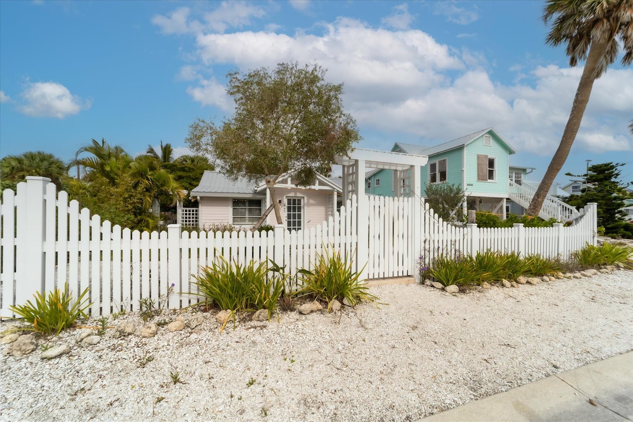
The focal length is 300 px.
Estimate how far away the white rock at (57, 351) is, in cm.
301.8
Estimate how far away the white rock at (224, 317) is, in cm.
379.9
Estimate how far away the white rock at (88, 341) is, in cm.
324.4
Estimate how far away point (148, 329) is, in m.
3.439
